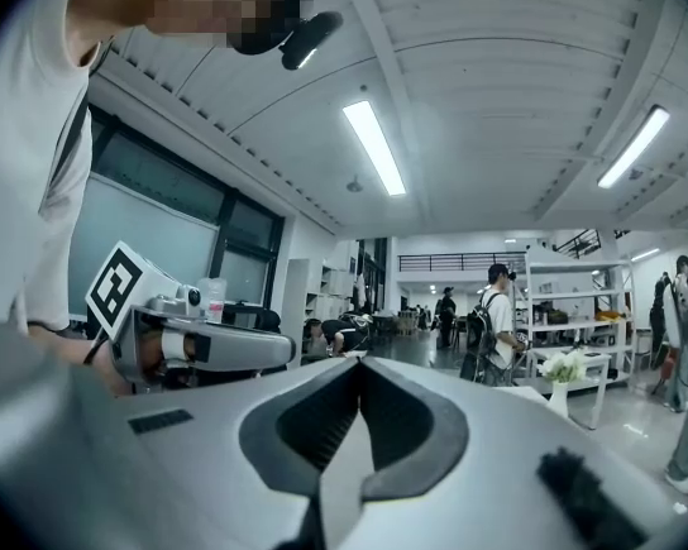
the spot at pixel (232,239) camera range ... 2.3 m
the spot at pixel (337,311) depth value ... 2.9 m
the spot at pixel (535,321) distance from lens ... 1.9 m
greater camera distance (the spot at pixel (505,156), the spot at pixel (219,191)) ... The spot at pixel (219,191)
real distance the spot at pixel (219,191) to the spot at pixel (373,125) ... 2.2 m
